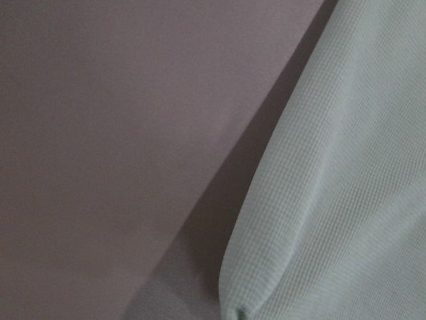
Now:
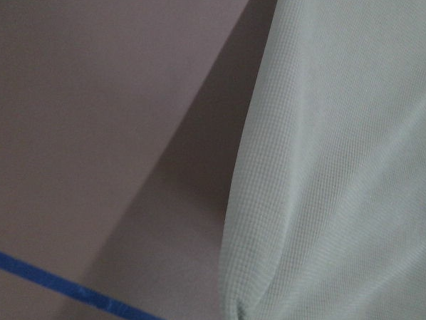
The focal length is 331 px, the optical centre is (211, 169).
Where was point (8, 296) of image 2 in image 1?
out of view
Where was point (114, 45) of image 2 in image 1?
[78, 137]
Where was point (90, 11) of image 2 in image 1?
[48, 94]
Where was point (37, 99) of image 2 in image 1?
out of view
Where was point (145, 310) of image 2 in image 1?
out of view
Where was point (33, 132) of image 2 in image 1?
out of view
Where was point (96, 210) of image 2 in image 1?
out of view
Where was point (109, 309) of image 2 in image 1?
out of view
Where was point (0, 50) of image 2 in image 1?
out of view
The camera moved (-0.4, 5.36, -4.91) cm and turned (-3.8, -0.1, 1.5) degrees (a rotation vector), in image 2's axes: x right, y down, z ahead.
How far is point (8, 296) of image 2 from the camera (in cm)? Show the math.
In image 1: out of view, so can't triangulate
Depth ≈ 20.7 cm
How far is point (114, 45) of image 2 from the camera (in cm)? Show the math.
In image 1: (78, 137)
Lens distortion: small
Without the rotation = (78, 137) rotated by (3.8, 0.1, -1.5) degrees = (76, 118)
Shift in y = 118 − 45 = 73 px
Pixels from centre = 118 − 169 = -51 px
Depth = (focal length × move down − pixels from centre × move ahead) / shift = (331 × 5.36 − (-51) × (-4.91)) / 73 = (1774.16 − 250.41) / 73 = 1523.75 / 73 = 20.9 cm
